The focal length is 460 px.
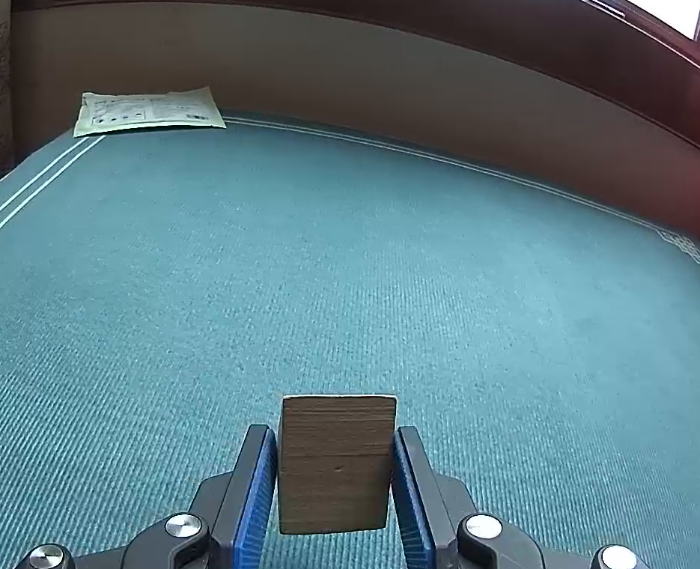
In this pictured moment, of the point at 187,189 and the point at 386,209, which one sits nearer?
the point at 187,189

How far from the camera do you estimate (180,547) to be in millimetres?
68

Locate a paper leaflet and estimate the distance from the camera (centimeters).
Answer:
(150, 109), 41.1 centimeters

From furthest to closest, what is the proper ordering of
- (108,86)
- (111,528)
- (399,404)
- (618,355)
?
(108,86) → (618,355) → (399,404) → (111,528)

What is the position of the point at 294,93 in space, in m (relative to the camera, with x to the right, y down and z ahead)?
(-0.063, -0.226, 0.509)

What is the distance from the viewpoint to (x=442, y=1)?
452 mm

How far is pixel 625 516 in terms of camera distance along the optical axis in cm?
16.5

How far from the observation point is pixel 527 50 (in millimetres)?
476

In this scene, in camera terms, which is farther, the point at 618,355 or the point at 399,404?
the point at 618,355

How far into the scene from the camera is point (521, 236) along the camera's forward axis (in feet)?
1.20

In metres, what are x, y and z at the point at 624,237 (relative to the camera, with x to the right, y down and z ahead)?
(0.301, -0.056, 0.439)

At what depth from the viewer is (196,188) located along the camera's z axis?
31.5cm

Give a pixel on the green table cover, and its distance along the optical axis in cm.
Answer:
(253, 275), 24.7 cm

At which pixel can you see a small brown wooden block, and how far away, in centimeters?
(336, 464), 11.2 centimeters

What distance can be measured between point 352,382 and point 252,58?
1.434ft

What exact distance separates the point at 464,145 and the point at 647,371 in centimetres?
36.3

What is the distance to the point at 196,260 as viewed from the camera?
0.25 metres

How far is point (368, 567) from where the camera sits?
134 millimetres

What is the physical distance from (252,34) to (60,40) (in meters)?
0.27

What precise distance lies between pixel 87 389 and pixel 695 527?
0.981 ft
